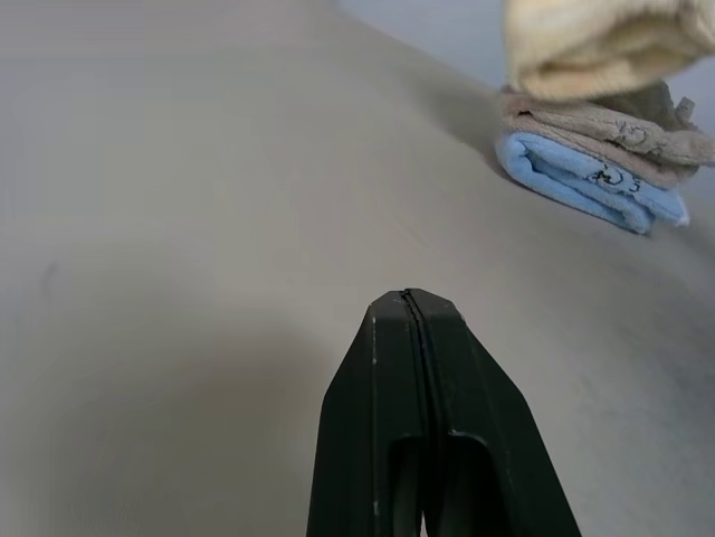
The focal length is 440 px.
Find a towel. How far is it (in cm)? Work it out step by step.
Location: (566, 176)
Edges: (496, 147), (686, 223)
Span in the image = sqrt((686 - 496)**2 + (223 - 147)**2) = 205 px
True span ~ 17.2 cm
Depth = focal length * true span / span in the image = 440 * 17.2 / 205 = 36.9 cm
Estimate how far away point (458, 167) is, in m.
0.353
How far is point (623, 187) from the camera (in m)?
0.351
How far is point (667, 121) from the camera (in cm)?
34.4
